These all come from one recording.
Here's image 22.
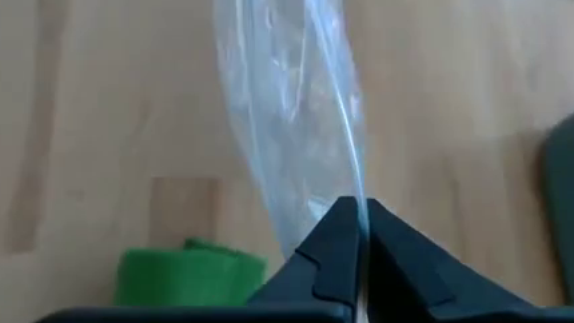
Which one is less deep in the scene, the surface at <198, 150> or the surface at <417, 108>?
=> the surface at <198, 150>
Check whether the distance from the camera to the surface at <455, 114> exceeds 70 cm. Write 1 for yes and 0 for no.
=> 0
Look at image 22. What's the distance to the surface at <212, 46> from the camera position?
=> 23.6 cm
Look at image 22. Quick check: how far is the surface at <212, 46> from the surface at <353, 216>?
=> 17.1 cm
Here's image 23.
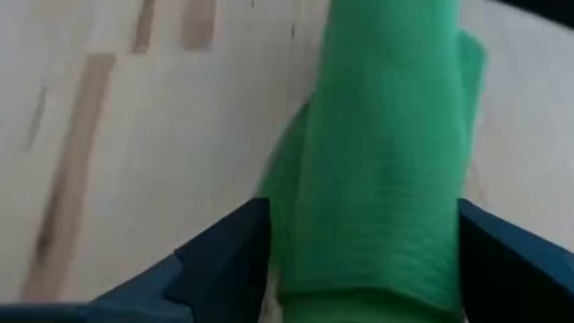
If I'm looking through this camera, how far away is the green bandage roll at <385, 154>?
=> 9.0 cm
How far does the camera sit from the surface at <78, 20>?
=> 16.0 cm
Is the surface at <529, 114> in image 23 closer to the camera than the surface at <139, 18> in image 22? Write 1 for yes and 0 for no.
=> 1
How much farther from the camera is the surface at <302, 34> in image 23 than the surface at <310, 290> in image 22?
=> 9.2 cm
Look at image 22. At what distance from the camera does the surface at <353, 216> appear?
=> 9.2 cm
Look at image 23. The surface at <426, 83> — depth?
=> 9.8 cm
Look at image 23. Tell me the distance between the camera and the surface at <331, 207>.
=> 8.9 cm
